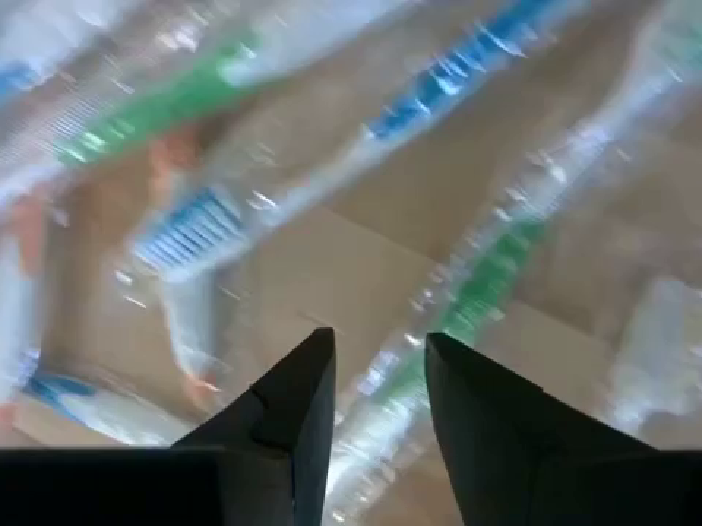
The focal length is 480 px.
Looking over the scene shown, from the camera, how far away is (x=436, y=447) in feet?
0.427

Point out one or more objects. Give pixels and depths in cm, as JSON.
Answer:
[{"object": "green-handled toothbrush", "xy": [465, 300], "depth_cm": 11.7}]

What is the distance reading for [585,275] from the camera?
10.9 centimetres

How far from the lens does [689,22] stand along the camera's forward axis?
3.54 inches

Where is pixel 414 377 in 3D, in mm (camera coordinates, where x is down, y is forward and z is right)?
(30, 126, 17)

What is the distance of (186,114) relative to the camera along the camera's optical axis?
11.3 centimetres

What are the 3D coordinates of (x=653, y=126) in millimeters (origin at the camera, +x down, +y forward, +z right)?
(-28, 98, 62)

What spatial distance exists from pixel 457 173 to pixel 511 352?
4.6 cm

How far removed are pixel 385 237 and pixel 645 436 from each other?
79 millimetres

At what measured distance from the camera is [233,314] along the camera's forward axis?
0.135 m

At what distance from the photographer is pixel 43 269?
14.4 cm

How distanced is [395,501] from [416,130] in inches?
4.12

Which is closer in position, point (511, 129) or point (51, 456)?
point (51, 456)

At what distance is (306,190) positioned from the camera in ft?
0.391

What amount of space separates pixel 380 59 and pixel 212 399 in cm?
10.8

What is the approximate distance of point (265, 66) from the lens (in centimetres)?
10.4

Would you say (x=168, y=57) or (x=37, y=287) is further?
(x=37, y=287)
